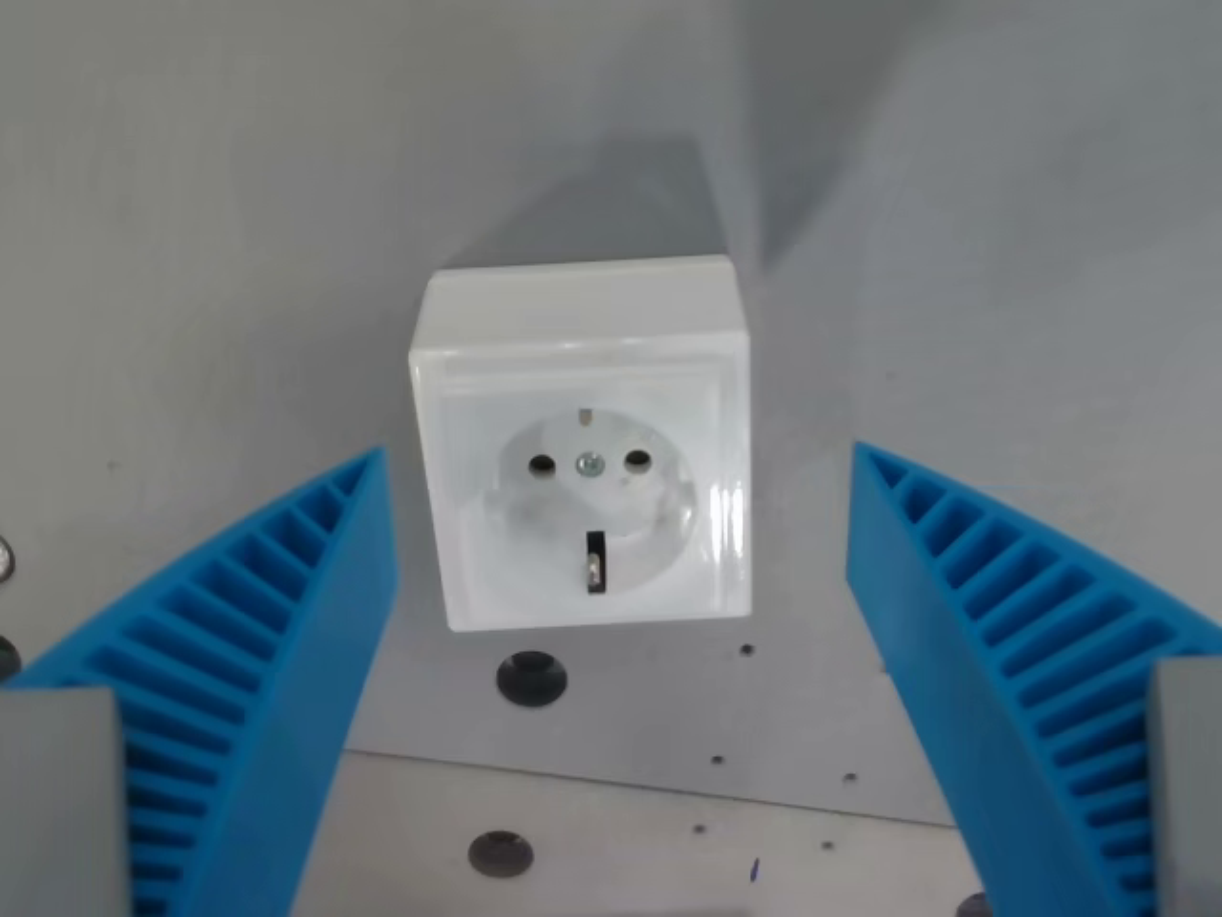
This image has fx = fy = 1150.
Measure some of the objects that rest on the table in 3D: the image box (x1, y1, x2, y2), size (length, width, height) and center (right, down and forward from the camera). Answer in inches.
- white power socket: [409, 256, 750, 630], [2.4, 2.4, 1.9], [-0.2, -0.2, 9.3] in

